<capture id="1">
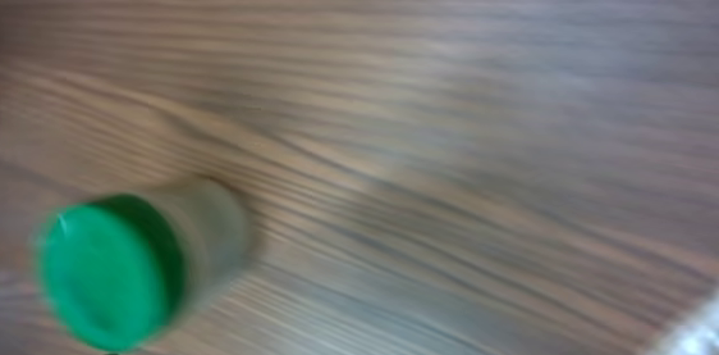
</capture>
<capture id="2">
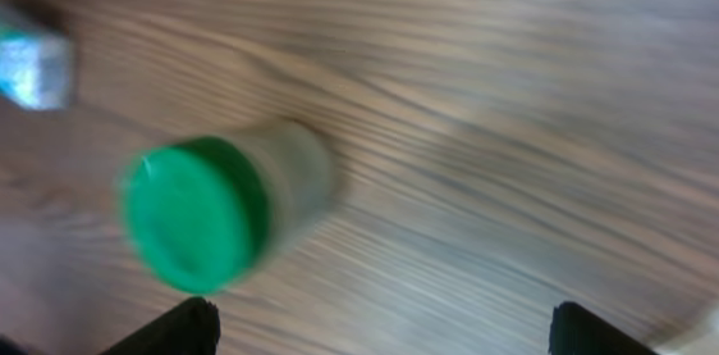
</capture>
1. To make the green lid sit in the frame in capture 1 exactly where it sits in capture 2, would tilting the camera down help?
Yes
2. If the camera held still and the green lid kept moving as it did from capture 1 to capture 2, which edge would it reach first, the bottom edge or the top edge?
The top edge
